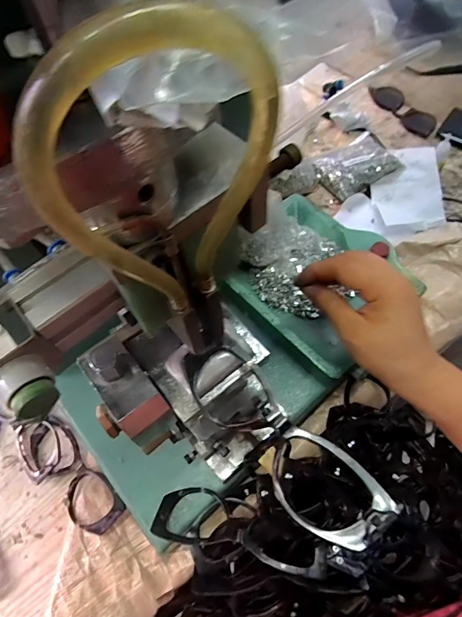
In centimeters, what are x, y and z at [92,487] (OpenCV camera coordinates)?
(-14.1, 18.2, 39.8)

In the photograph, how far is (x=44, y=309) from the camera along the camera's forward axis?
17.6 centimetres

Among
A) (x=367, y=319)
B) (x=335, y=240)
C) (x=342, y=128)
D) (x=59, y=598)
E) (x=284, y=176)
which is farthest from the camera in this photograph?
(x=342, y=128)

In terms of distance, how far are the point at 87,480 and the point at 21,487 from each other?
8.2 cm

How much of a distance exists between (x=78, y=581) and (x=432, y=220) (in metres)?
0.633

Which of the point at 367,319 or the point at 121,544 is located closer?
the point at 367,319

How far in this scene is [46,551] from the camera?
0.391 metres

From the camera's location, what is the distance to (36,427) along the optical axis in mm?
445

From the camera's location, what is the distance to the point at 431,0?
99.5 cm

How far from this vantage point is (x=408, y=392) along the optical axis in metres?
0.316

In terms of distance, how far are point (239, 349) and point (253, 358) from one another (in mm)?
15

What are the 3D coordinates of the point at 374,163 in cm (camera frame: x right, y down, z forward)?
(24.8, -25.1, 67.6)

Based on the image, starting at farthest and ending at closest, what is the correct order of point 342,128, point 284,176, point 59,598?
point 342,128 > point 284,176 > point 59,598

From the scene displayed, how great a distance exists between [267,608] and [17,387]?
324mm

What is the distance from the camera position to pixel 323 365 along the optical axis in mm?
383

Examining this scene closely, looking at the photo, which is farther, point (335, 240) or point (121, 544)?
point (335, 240)

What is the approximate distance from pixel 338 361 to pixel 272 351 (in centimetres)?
7.3

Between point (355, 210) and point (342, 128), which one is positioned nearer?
point (355, 210)

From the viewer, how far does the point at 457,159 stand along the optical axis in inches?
32.98

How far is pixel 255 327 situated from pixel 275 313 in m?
0.036

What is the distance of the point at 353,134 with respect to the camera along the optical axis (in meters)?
0.764

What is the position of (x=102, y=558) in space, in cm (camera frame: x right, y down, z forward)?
(-12.0, 23.3, 36.4)

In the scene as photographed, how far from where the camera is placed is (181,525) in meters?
0.348
